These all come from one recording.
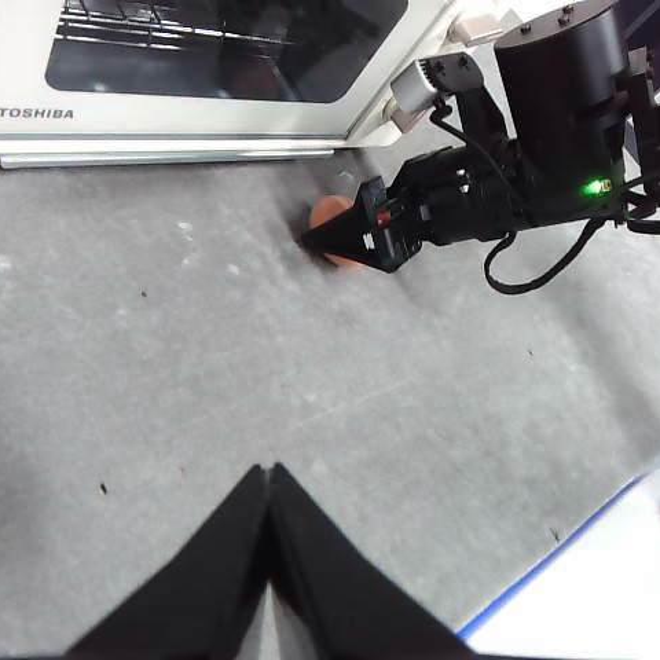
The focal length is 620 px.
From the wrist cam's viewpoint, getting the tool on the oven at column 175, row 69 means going up.
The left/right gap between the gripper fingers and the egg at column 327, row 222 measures 4.2 centimeters right.
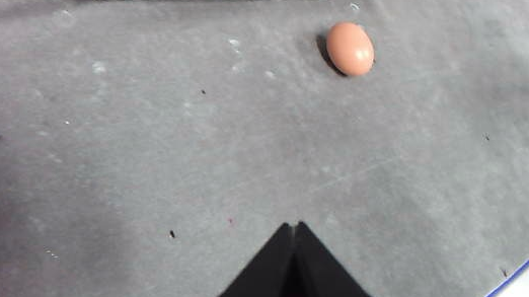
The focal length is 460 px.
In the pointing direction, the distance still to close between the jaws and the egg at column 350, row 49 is 34.8 centimeters.
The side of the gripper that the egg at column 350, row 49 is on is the right.
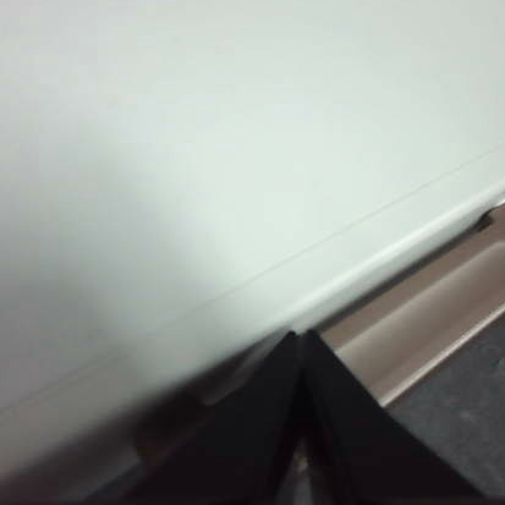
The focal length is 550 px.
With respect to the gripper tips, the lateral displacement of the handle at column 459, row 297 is 4.2 centimeters right.
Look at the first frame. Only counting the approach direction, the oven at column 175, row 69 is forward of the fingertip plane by 28.6 centimeters.
